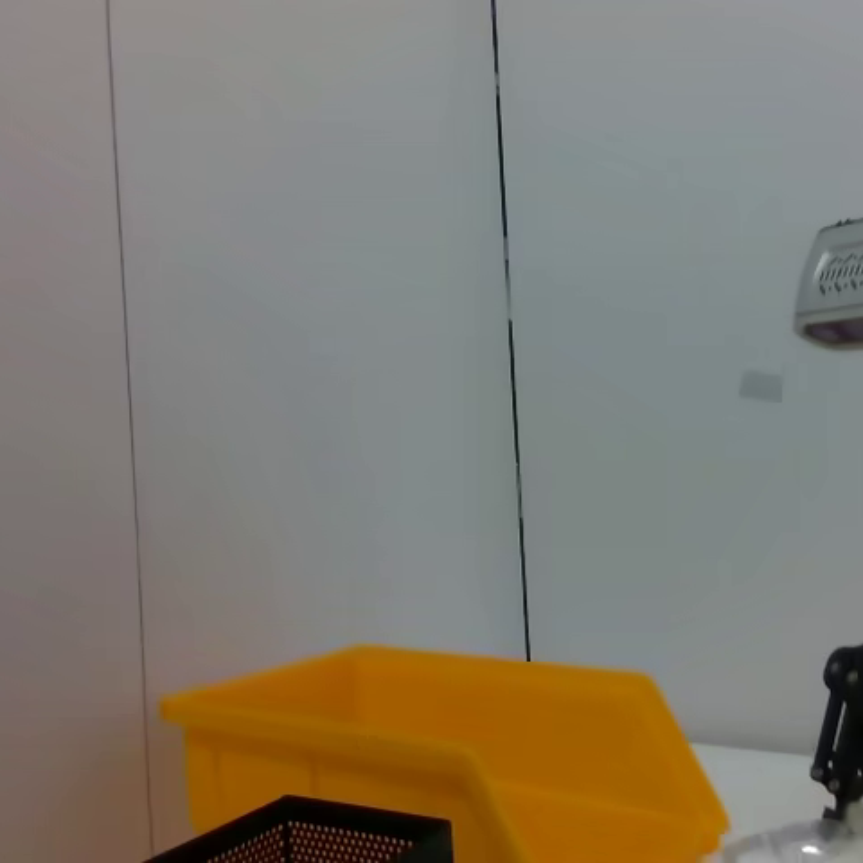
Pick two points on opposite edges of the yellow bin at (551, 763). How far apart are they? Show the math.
Real span ≈ 23.4 cm
Opposite edges: (185, 731), (709, 784)
Apparent span = √((709 − 185)² + (784 − 731)²) = 527 px
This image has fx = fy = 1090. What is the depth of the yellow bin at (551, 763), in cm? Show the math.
Depth = focal length × real span ÷ apparent span = 1090 × 23.4 ÷ 527 = 48.4 cm
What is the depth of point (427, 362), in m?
0.80
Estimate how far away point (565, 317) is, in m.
0.86
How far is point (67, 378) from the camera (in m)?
0.53
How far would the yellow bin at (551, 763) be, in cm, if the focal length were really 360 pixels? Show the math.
Depth = focal length × real span ÷ apparent span = 360 × 23.4 ÷ 527 = 16.0 cm
